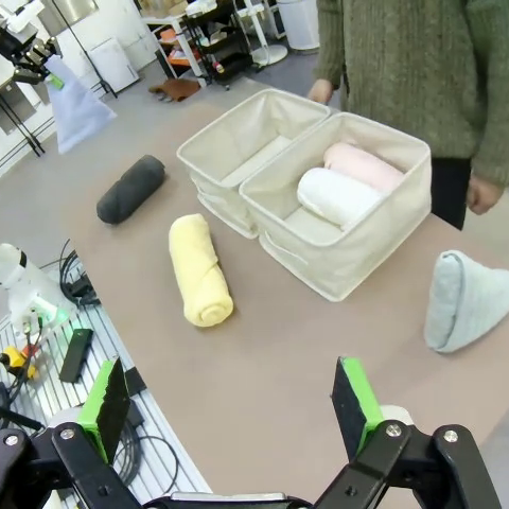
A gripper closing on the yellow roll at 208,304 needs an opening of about 78 mm.
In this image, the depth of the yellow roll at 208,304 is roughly 626 mm.
